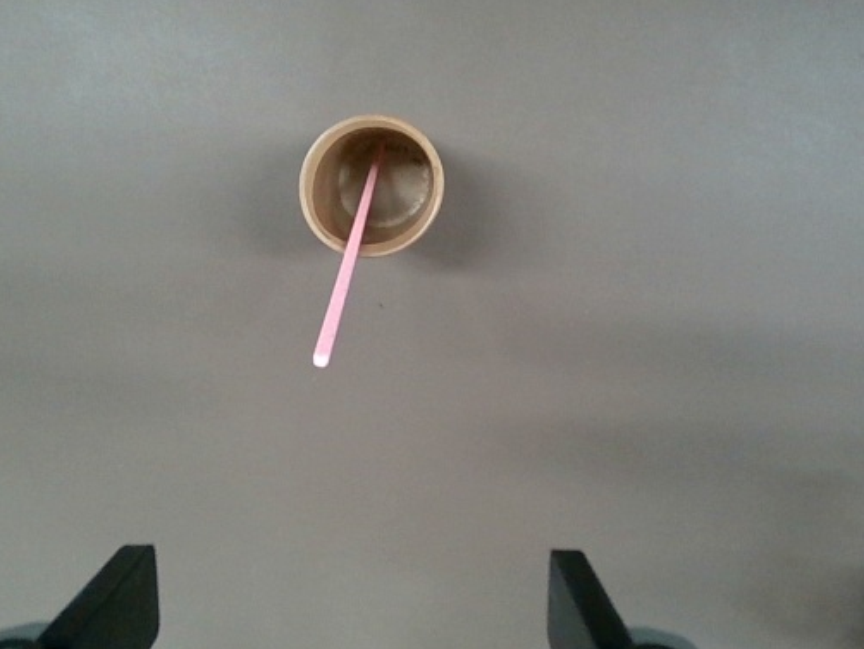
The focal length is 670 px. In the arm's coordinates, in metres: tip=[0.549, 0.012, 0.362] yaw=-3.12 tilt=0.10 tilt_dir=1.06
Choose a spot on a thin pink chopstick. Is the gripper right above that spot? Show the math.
Thin pink chopstick: at (333, 319)
Going straight down, the gripper lands at: (410, 303)
Error right in the picture ≈ -0.032 m
Error up in the picture ≈ 0.026 m, ignoring height (the point only appears below the landing spot because of the viewpoint)
Picture right, in the arm's axes = (cos(yaw), sin(yaw)) = (cos(-3.12), sin(-3.12)) = (-1.000, -0.022)
Picture up, in the arm's axes = (-sin(yaw), cos(yaw)) = (0.022, -1.000)
Move = error right × picture right + error up × picture up = -0.032 × (-1.000, -0.022) + 0.026 × (0.022, -1.000) = (0.033, -0.025) m
Goal = tip + move = (0.549, 0.012) + (0.033, -0.025) = (0.582, -0.013) m
Length of the move = √(0.033² + (-0.025)²) = 0.041 m
Lined up (within 0.02 m)? 0.041 ≥ 0.02, so no
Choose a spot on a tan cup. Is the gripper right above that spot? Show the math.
Tan cup: at (408, 191)
Going straight down, the gripper lands at: (410, 303)
Error right in the picture ≈ 0.000 m
Error up in the picture ≈ 0.086 m
Picture right, in the arm's axes = (cos(yaw), sin(yaw)) = (cos(-3.12), sin(-3.12)) = (-1.000, -0.022)
Picture up, in the arm's axes = (-sin(yaw), cos(yaw)) = (0.022, -1.000)
Move = error right × picture right + error up × picture up = 0.000 × (-1.000, -0.022) + 0.086 × (0.022, -1.000) = (0.002, -0.086) m
Goal = tip + move = (0.549, 0.012) + (0.002, -0.086) = (0.551, -0.074) m
Length of the move = √(0.002² + (-0.086)²) = 0.086 m
Lined up (within 0.02 m)? 0.086 ≥ 0.02, so no
